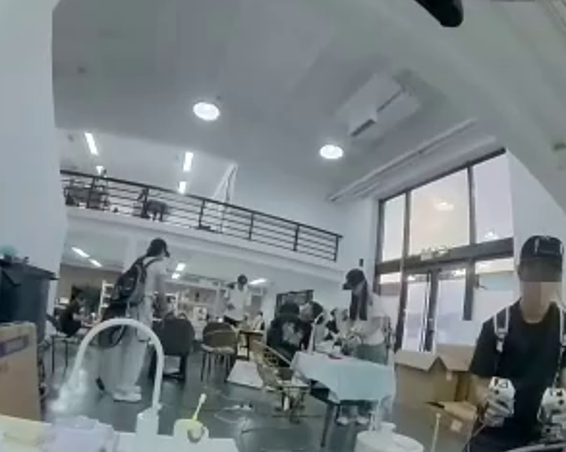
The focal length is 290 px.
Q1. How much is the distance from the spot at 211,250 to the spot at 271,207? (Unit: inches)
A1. About 77.1 inches

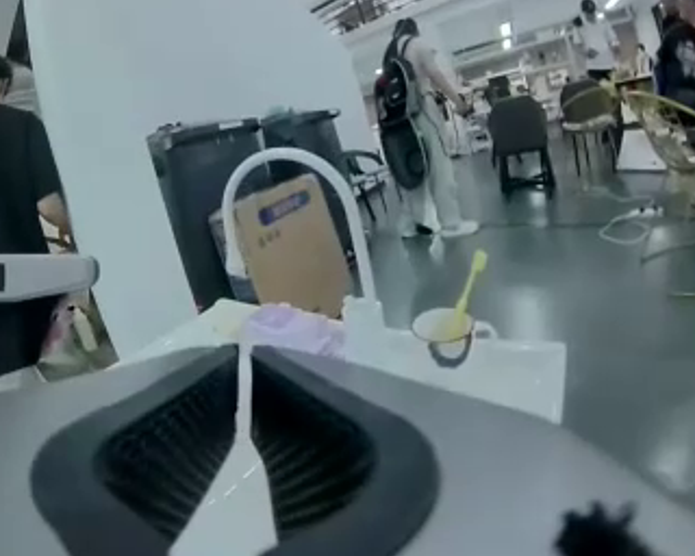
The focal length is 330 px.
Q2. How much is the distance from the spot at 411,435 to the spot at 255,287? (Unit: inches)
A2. About 45.1 inches

